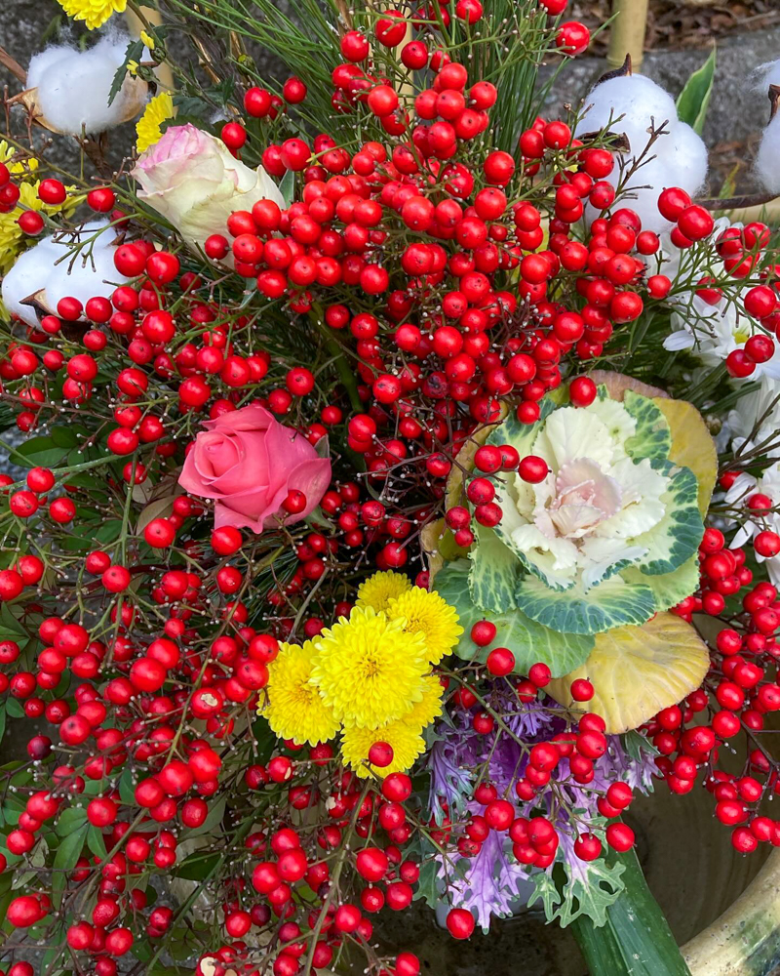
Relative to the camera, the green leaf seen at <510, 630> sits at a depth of 44.9 cm.
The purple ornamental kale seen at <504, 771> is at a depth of 48.2 cm.
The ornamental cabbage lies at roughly 44.6 cm from the camera.
